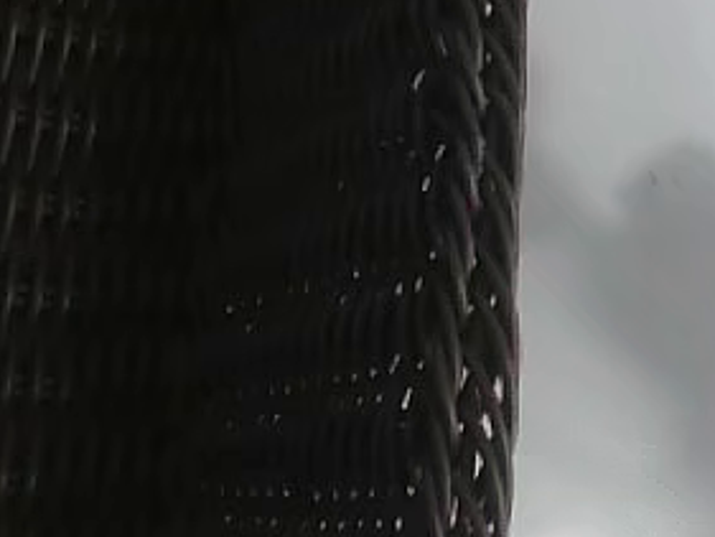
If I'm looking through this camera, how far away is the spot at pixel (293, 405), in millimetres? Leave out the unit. 310
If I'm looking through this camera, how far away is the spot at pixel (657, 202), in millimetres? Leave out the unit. 468
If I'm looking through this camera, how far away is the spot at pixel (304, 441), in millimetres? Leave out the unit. 305
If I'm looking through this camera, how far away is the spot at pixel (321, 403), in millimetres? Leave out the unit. 301
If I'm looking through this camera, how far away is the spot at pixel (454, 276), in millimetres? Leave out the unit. 276
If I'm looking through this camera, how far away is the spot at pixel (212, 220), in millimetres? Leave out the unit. 344
